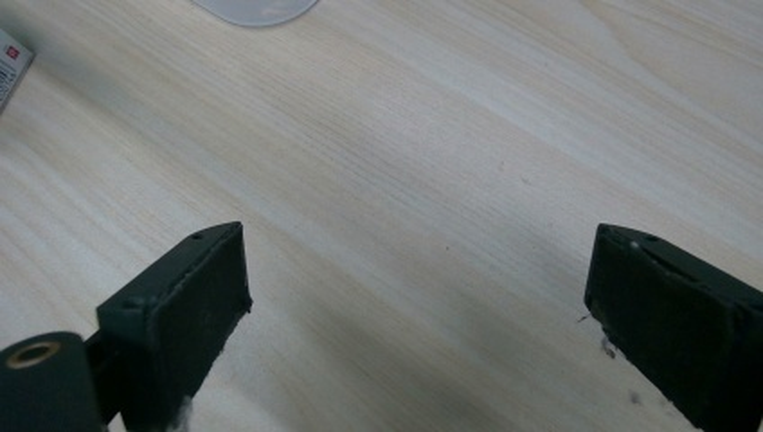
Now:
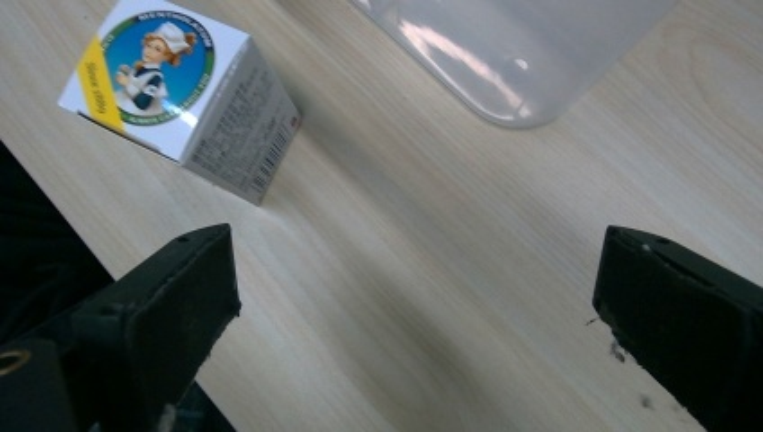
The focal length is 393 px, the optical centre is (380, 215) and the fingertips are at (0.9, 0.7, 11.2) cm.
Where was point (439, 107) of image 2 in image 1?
[187, 21]
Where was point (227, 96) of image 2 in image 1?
out of view
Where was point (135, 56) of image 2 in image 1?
out of view
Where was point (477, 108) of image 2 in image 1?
[225, 15]
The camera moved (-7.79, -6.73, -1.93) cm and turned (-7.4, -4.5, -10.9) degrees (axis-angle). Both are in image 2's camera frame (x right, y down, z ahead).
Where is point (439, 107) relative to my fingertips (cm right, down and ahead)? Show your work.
Same point in image 1: (187, 21)
Lens distortion: small
Corrected for the turn = (187, 21) rotated by (7.4, 4.5, 10.9) degrees = (256, -72)
Disparity in x = 256 - 439 = -183 px
Pixels from centre = 256 - 380 = -124 px
Depth = (focal length * move right - pixels from centre * move ahead) / disparity = (393 * (-7.79) - (-124) * (-1.93)) / (-183) = (-3061.47 - 239.32) / (-183) = -3300.79 / (-183) = 18.0 cm
Right of the camera = (x - centre x) * depth / focal length = (439 - 380) * 18.0 / 393 = 2.7 cm
Down from the camera = (y - centre y) * depth / focal length = (107 - 215) * 18.0 / 393 = -4.9 cm
Offset = (right, down, depth) - fingertips = (2.7, -4.9, 18.0) - (0.9, 0.7, 11.2) = (1.8, -5.6, 6.8) cm
Between the fingers? no
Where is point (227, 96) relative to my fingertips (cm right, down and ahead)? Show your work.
Same point in image 1: out of view, so can't triangulate
Depth ~ 11.8 cm
Right of the camera = (x - centre x) * depth / focal length = (227 - 380) * 11.8 / 393 = -4.6 cm
Down from the camera = (y - centre y) * depth / focal length = (96 - 215) * 11.8 / 393 = -3.6 cm
Offset = (right, down, depth) - fingertips = (-4.6, -3.6, 11.8) - (0.9, 0.7, 11.2) = (-5.5, -4.3, 0.6) cm
Between the fingers? no
